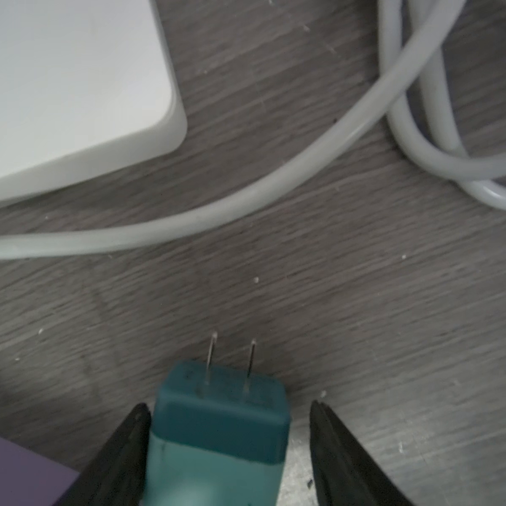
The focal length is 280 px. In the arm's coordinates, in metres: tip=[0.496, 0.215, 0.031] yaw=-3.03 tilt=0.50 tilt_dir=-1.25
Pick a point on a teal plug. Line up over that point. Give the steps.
Teal plug: pixel (222, 420)
Going straight down, the gripper lands at: (237, 417)
Gap right in the picture ≈ -0.002 m
Gap up in the picture ≈ 0.008 m
Picture right, in the arm's axes = (cos(yaw), sin(yaw)) = (cos(-3.03), sin(-3.03)) = (-0.994, -0.111)
Picture up, in the arm's axes = (-sin(yaw), cos(yaw)) = (0.111, -0.994)
Move = gap right · picture right + gap up · picture up = -0.002 · (-0.994, -0.111) + 0.008 · (0.111, -0.994) = (0.003, -0.008) m
Goal = tip + move = (0.496, 0.215) + (0.003, -0.008) = (0.499, 0.207) m
Distance to move = √(0.003² + (-0.008)²) = 0.009 m
Lined up before the move (within 0.02 m)? 0.009 < 0.02, so yes
